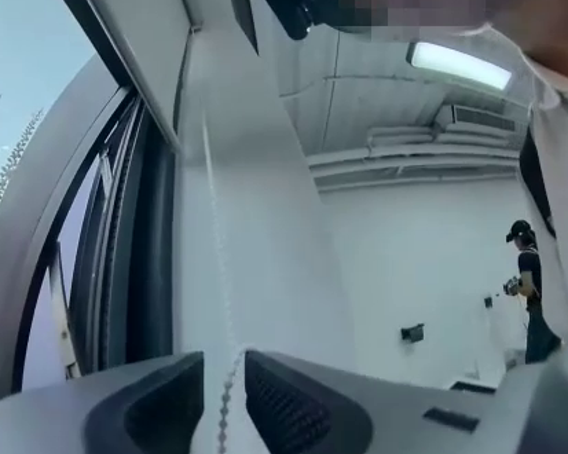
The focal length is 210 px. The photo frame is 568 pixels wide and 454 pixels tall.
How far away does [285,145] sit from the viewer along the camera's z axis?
36.4cm

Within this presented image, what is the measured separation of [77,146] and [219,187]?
29.7 centimetres

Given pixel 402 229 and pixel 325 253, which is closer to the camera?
pixel 325 253

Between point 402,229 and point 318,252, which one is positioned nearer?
point 318,252

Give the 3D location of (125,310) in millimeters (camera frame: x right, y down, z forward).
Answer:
(-178, 95, 179)

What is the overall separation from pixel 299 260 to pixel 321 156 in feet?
5.842

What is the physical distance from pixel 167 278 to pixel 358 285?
1.822m

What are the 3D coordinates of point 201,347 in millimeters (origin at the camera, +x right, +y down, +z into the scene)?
(-97, 152, 218)

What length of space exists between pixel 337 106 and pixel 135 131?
1.900 meters

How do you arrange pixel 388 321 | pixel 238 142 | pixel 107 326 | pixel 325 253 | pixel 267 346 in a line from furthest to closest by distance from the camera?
1. pixel 388 321
2. pixel 238 142
3. pixel 325 253
4. pixel 267 346
5. pixel 107 326

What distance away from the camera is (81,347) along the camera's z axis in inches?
5.97

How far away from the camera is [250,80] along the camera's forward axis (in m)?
0.468

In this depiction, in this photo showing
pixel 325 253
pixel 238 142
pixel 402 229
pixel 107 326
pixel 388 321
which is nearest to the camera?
pixel 107 326

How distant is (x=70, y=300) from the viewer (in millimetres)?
178

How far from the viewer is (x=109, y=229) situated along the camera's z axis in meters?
0.196

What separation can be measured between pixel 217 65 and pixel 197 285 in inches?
24.82

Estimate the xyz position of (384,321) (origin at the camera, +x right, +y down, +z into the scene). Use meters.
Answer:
(0.898, 0.773, 1.684)

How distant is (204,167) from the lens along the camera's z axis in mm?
345

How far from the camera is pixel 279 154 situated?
0.353 metres

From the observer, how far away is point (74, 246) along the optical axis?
219 millimetres

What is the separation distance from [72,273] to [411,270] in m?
2.347

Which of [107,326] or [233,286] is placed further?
[233,286]

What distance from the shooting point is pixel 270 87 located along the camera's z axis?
451mm
